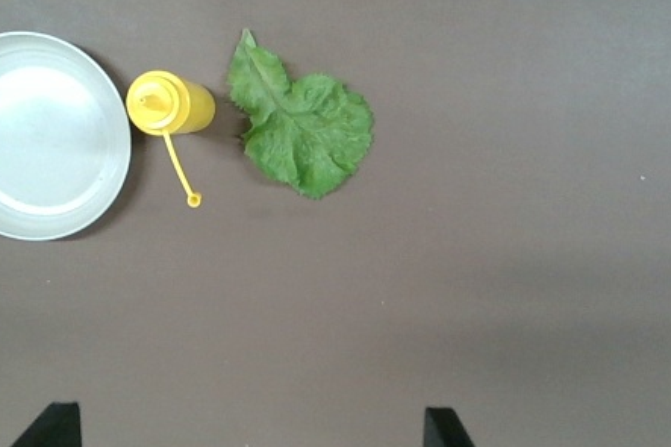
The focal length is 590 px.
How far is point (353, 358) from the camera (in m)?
0.61
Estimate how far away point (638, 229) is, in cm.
58.1
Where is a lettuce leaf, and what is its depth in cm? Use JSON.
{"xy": [300, 131], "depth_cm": 56.1}
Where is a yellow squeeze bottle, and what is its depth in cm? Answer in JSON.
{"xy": [167, 103], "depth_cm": 42.7}
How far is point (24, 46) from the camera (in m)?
0.55
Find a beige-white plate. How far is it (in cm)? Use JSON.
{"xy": [29, 134], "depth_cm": 57.5}
